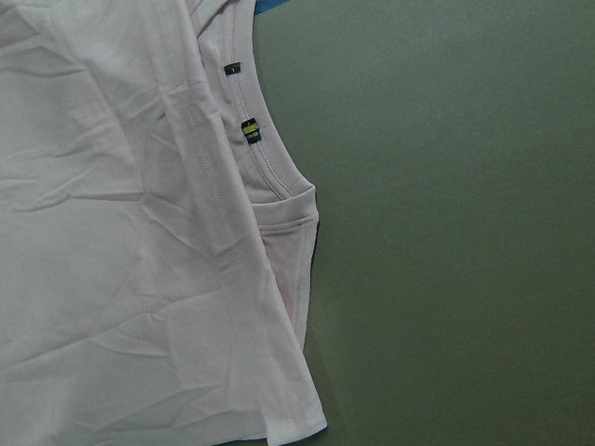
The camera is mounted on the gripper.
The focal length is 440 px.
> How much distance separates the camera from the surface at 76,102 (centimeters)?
36.3 cm
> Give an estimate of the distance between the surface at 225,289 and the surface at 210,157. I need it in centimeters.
9.9 cm
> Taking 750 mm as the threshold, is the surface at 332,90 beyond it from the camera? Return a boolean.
false
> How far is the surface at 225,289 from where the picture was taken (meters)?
0.327 m
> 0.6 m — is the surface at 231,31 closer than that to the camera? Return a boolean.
true
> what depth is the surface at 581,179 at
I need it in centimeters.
26.8 cm
